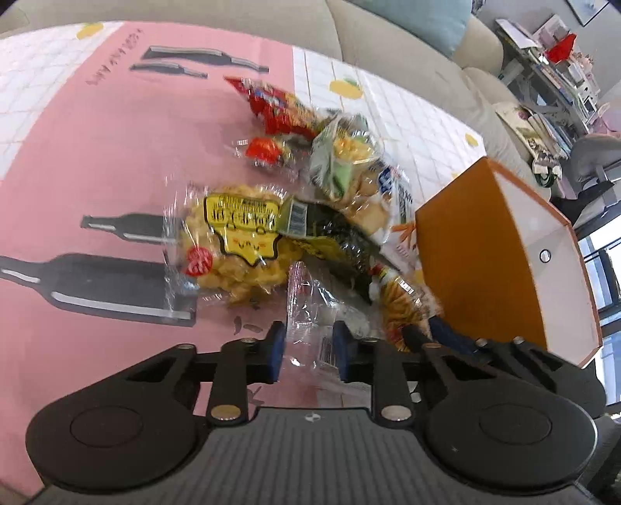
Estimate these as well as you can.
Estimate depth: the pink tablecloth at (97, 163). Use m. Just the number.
0.185

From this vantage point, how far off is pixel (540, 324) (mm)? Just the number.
156

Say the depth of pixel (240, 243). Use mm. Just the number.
178

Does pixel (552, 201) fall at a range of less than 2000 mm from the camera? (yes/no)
Yes.

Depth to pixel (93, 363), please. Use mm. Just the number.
135

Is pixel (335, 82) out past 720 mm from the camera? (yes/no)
No.

